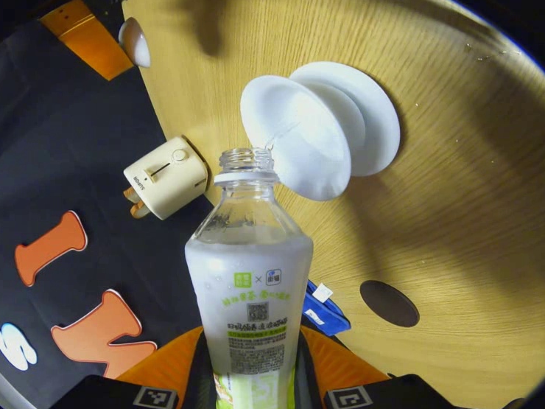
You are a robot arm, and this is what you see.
Estimate the camera's range to the spot at (284, 266). Answer: 85 mm.
The spot at (104, 195) — depth? Answer: 583 mm.
how far is the spot at (284, 266) from the spot at (255, 172) in real life Answer: 45 mm.
Along the viewing direction, how far away is the spot at (416, 150)? Answer: 142 mm.
What's the range from the camera to the spot at (255, 172)? Answer: 98 mm.
Tell me whether the spot at (422, 214) is closer to the camera than the spot at (102, 176). (yes/no) Answer: Yes.
Estimate the distance from the camera to the spot at (362, 340). Answer: 446 mm.
